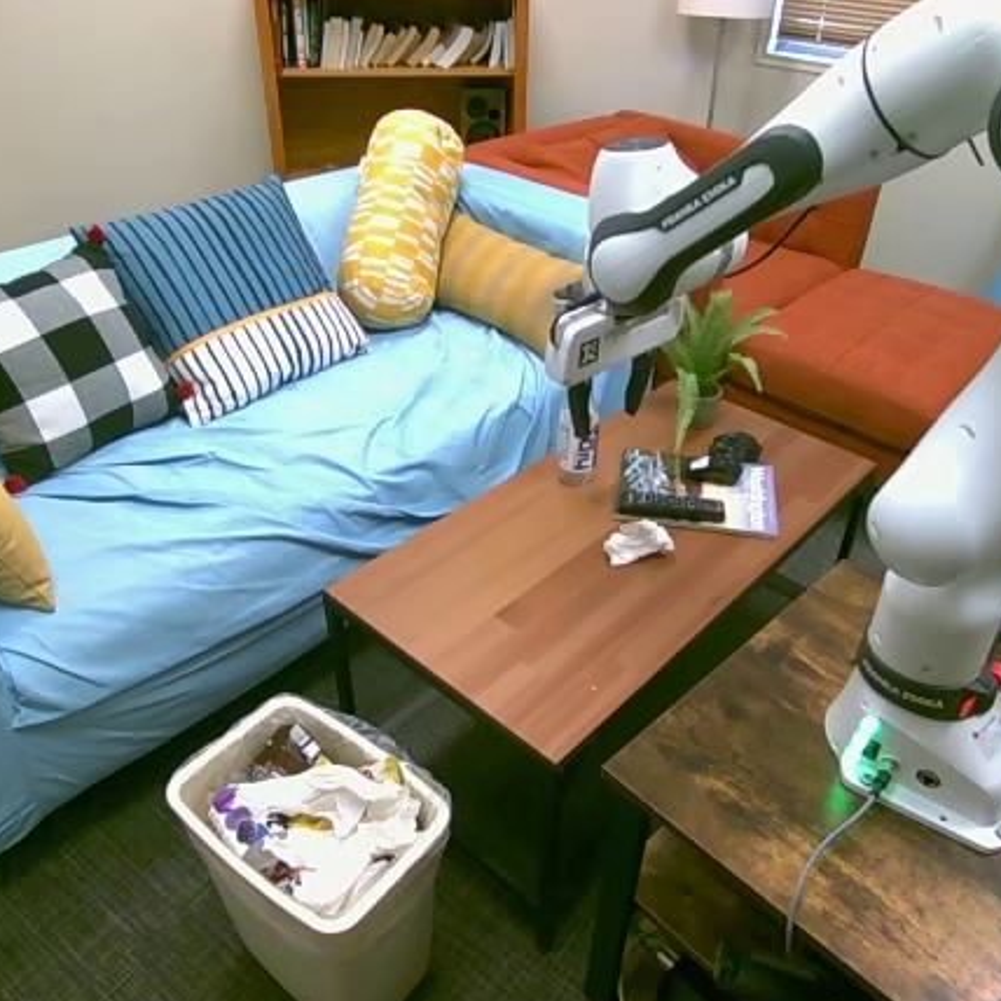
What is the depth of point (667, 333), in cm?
113.8
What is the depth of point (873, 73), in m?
0.706
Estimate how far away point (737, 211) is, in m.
0.790
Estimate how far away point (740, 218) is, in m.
0.791
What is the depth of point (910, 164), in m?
0.746
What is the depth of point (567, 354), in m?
1.032
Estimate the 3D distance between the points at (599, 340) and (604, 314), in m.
0.032
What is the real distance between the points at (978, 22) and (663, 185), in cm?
34.1
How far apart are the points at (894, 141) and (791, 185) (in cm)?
8.1
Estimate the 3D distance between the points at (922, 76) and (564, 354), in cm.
45.4
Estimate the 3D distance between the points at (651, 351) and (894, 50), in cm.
49.6
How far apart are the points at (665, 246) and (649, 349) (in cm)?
30.1
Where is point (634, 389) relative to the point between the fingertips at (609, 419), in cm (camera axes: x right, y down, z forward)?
3.2, -3.8, 0.0
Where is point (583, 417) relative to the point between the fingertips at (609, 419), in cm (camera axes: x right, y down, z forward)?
-3.6, 0.0, -4.7
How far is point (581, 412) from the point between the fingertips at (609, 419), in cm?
6.3
